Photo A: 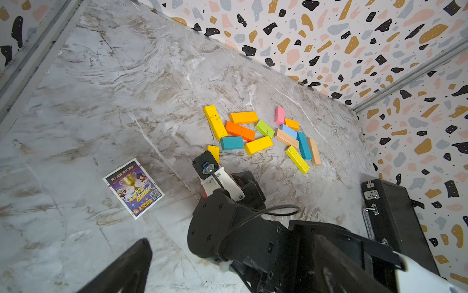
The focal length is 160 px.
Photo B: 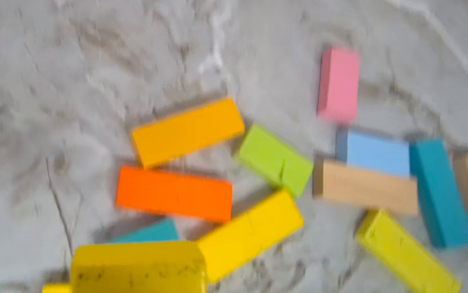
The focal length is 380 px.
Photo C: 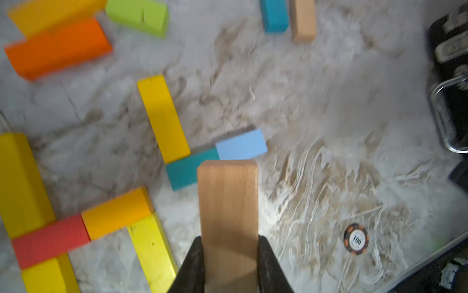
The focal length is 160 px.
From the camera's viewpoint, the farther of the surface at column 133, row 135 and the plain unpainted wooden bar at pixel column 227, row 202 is the surface at column 133, row 135.
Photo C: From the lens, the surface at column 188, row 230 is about 19.5 centimetres away.
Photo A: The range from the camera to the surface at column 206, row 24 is 54.9 centimetres.
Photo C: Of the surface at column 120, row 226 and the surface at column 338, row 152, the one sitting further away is the surface at column 338, row 152.
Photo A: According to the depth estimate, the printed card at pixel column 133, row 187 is 29.6 centimetres from the camera.
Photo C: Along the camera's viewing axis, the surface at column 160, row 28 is 18.8 centimetres out.
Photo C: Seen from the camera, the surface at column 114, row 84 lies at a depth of 18.9 centimetres.
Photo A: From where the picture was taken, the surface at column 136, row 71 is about 39.8 centimetres away.
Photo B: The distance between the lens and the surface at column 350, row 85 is 38.1 centimetres.
